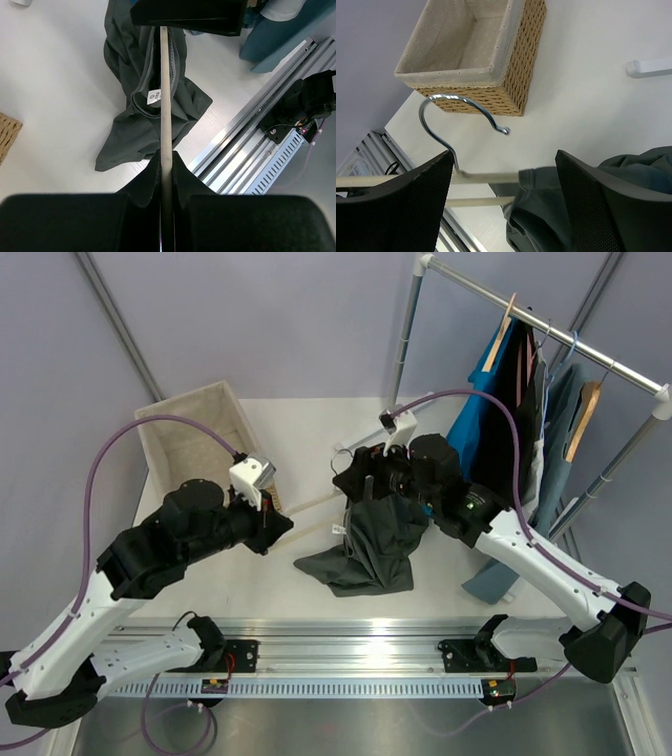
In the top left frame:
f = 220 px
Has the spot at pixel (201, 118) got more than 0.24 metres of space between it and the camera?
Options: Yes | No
Yes
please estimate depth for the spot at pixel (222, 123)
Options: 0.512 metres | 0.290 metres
0.512 metres
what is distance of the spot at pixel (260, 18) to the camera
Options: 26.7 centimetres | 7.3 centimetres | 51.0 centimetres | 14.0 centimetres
51.0 centimetres
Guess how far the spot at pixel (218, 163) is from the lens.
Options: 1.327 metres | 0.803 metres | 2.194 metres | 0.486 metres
0.486 metres
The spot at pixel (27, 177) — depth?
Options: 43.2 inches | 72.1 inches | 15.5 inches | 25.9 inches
15.5 inches
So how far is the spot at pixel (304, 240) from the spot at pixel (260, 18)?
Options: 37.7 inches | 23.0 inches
23.0 inches
